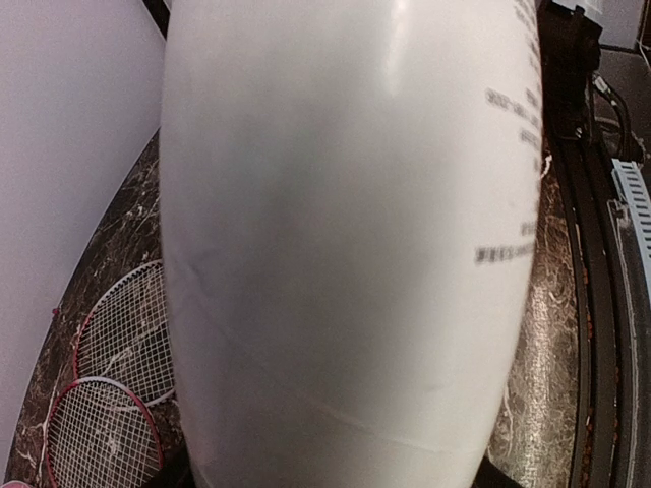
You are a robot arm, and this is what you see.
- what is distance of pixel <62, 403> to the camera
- 36.2 cm.
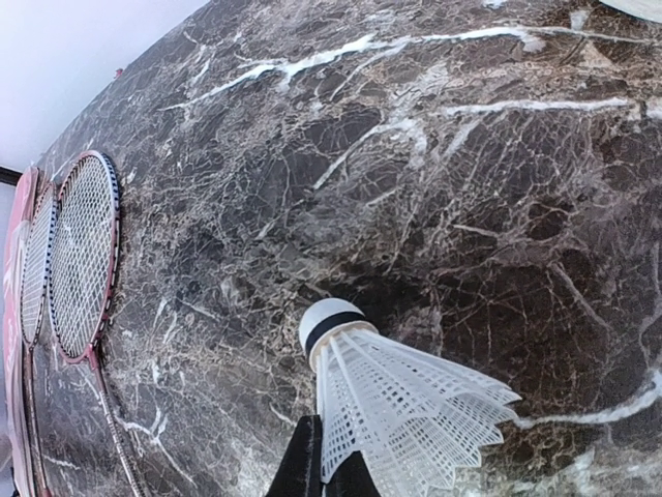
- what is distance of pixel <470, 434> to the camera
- 10.8 cm.
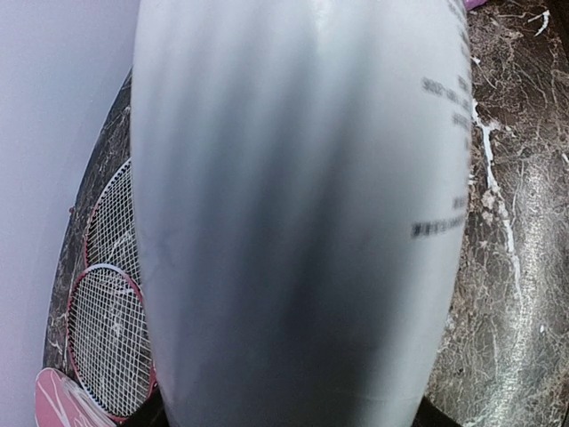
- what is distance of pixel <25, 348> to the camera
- 41.4 cm.
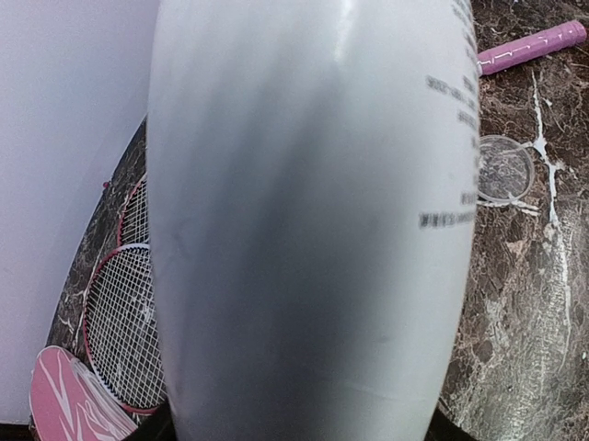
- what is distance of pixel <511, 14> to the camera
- 27.4 cm.
